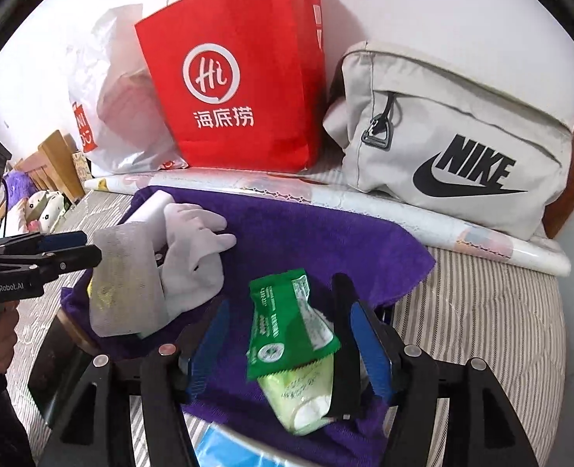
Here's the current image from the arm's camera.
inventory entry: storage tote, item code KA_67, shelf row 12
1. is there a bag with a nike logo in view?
yes, there's a pale bag with a black nike logo at the back right.
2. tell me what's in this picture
a purple container holds a green packet, a dark item and some whitish things, with a red bag, a pale nike bag and a long white tube behind it and black gripper parts at the edges.
3. i need the depth for the spot near <305, 229>
roughly 9.4 in
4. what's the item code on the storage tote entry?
it's KA_67
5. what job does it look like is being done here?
it looks like a gripper is picking up or sorting items in a purple container.
